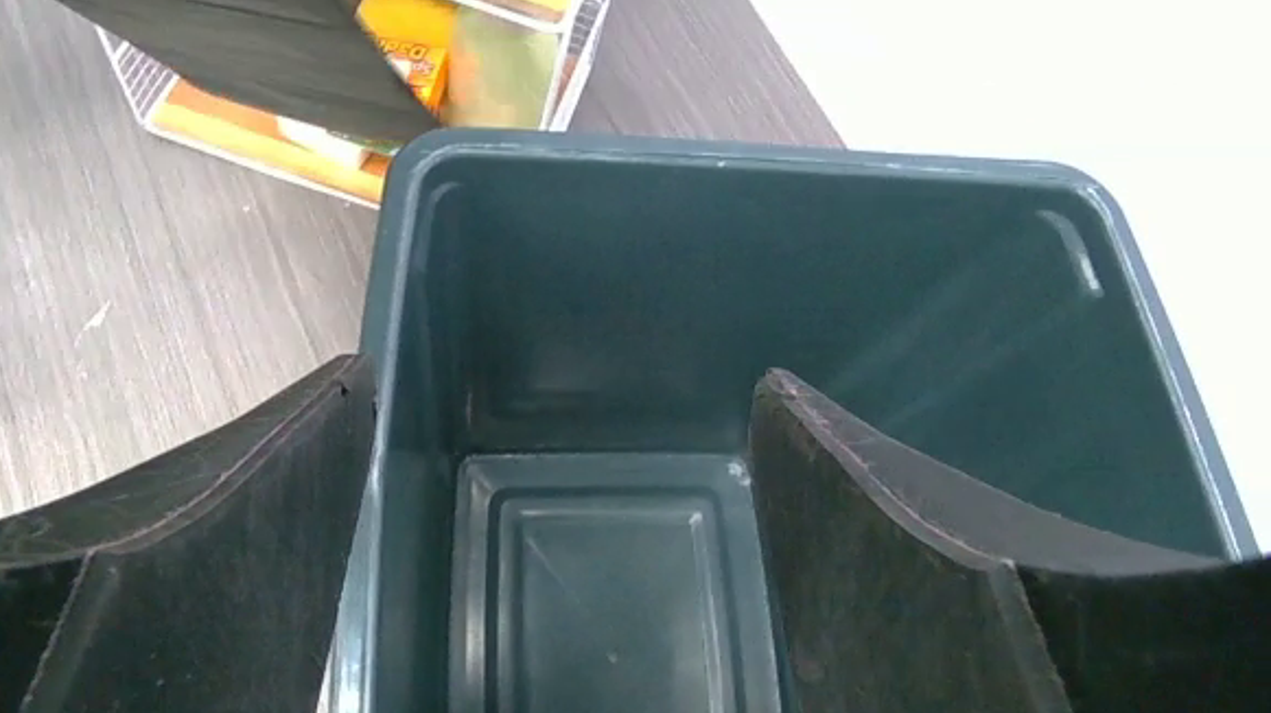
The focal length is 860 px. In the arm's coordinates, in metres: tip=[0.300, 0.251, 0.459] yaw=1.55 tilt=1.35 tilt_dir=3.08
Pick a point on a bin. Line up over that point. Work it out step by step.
Bin: at (554, 624)
Spot straight below the gripper: (447, 622)
Gap right in the picture ≈ 0.069 m
Gap up in the picture ≈ 0.001 m
Picture right, in the arm's axes = (cos(yaw), sin(yaw)) = (cos(1.55), sin(1.55)) = (0.021, 1.000)
Picture up, in the arm's axes = (-sin(yaw), cos(yaw)) = (-1.000, 0.021)
Move = gap right × picture right + gap up × picture up = 0.069 × (0.021, 1.000) + 0.001 × (-1.000, 0.021) = (0.000, 0.069) m
New position = tip + move = (0.300, 0.251) + (0.000, 0.069) = (0.300, 0.320) m
Length of the move = √(0.000² + 0.069²) = 0.069 m
Lined up to begin with (within 0.02 m)? 0.069 ≥ 0.02, so no
